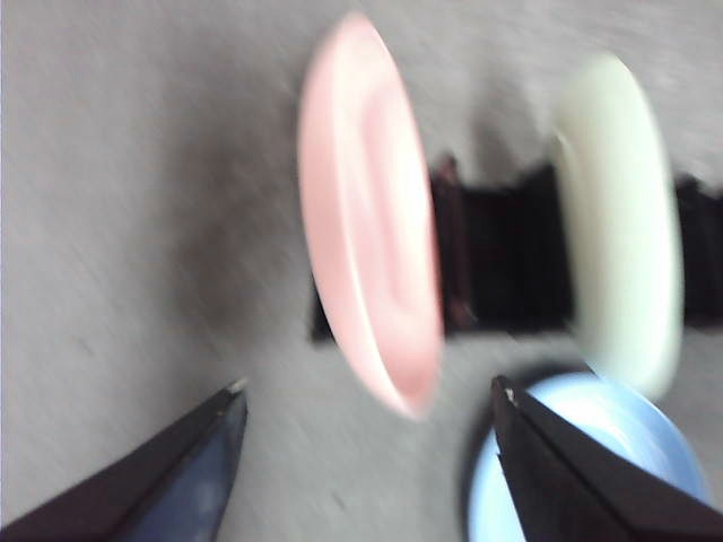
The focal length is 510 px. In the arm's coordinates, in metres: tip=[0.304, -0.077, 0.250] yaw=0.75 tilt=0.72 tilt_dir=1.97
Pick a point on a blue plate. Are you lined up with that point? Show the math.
Blue plate: at (635, 431)
Going straight down, the gripper lands at: (268, 421)
Error right in the picture ≈ 0.277 m
Error up in the picture ≈ -0.006 m
Picture right, in the arm's axes = (cos(yaw), sin(yaw)) = (cos(0.75), sin(0.75)) = (0.732, 0.682)
Picture up, in the arm's axes = (-sin(yaw), cos(yaw)) = (-0.682, 0.732)
Move = error right * picture right + error up * picture up = 0.277 * (0.732, 0.682) + (-0.006) * (-0.682, 0.732) = (0.207, 0.185) m
Target = tip + move = (0.304, -0.077) + (0.207, 0.185) = (0.511, 0.108) m
Distance to move = sqrt(0.207^2 + 0.185^2) = 0.278 m
Lined up (within 0.02 m)? 0.278 >= 0.02, so no
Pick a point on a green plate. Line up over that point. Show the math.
Green plate: at (616, 216)
Going straight down, the gripper lands at: (268, 421)
Error right in the picture ≈ 0.141 m
Error up in the picture ≈ 0.091 m
Picture right, in the arm's axes = (cos(yaw), sin(yaw)) = (cos(0.75), sin(0.75)) = (0.732, 0.682)
Picture up, in the arm's axes = (-sin(yaw), cos(yaw)) = (-0.682, 0.732)
Move = error right * picture right + error up * picture up = 0.141 * (0.732, 0.682) + 0.091 * (-0.682, 0.732) = (0.041, 0.163) m
Target = tip + move = (0.304, -0.077) + (0.041, 0.163) = (0.345, 0.086) m
Distance to move = sqrt(0.041^2 + 0.163^2) = 0.168 m
Lined up before the move (within 0.02 m)? 0.168 >= 0.02, so no
